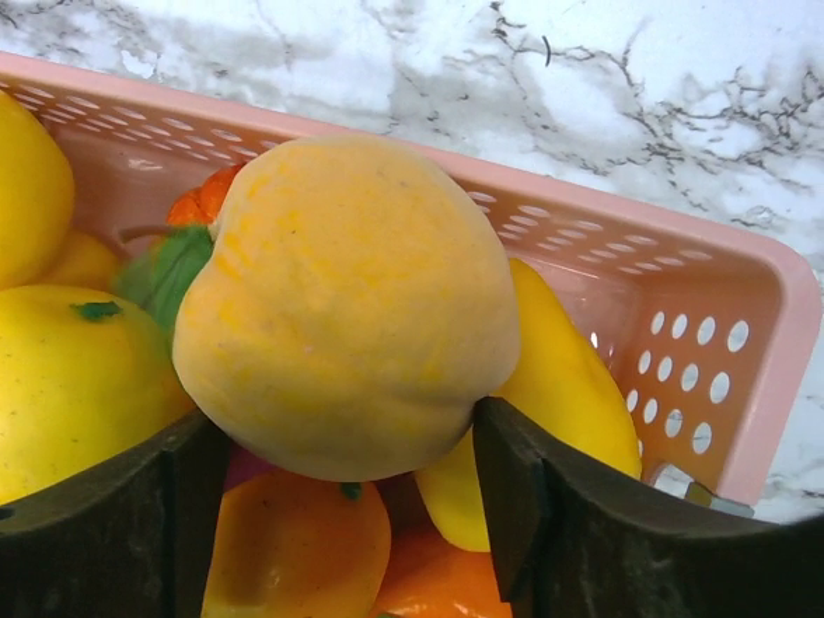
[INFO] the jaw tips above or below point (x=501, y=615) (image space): above
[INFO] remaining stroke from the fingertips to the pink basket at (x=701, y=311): 0.031 meters
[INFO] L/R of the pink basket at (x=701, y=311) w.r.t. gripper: right
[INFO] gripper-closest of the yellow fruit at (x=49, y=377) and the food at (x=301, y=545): the food
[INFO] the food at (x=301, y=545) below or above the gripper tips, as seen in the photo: below
